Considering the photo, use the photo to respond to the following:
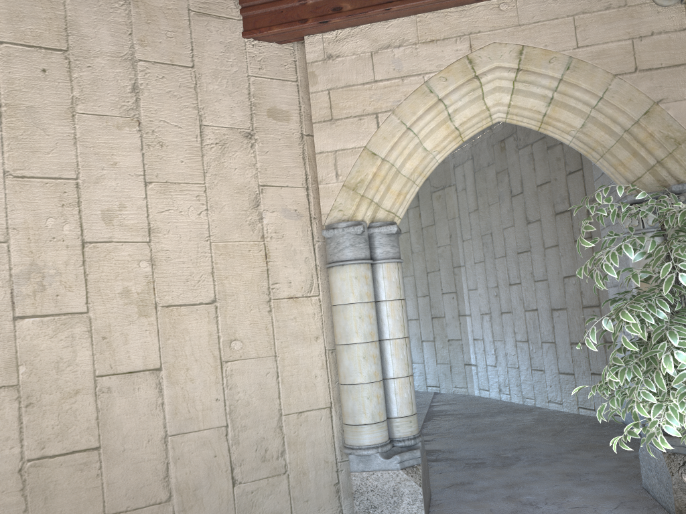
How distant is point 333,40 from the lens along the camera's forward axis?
3.57 meters

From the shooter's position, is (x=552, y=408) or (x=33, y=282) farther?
(x=552, y=408)

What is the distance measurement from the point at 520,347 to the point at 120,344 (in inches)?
203

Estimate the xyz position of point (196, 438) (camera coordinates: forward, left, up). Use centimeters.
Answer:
(317, 78, -82)

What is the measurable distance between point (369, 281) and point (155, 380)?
4.29ft

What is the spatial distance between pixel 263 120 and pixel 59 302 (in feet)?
5.09

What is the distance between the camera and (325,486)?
139 inches

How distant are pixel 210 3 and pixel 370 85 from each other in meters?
1.05

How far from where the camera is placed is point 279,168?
3.59 meters

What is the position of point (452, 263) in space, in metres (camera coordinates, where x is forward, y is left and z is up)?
(8.36, -1.54, 0.30)

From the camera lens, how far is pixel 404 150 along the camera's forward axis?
3530 millimetres

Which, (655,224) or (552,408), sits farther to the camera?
(552,408)

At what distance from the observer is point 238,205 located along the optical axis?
3431 mm

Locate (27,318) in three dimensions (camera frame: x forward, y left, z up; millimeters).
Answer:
(2827, 1501, -160)

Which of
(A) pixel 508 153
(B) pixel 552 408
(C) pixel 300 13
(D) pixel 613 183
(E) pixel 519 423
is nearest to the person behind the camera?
(C) pixel 300 13

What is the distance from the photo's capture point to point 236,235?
3.41 meters

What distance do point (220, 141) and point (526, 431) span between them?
3890 millimetres

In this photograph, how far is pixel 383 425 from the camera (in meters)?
3.43

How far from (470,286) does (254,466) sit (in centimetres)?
528

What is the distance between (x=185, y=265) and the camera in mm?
3236

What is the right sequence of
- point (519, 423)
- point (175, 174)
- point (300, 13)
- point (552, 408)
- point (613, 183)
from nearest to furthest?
1. point (175, 174)
2. point (300, 13)
3. point (613, 183)
4. point (519, 423)
5. point (552, 408)

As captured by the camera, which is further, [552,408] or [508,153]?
[508,153]

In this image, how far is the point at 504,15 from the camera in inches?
133
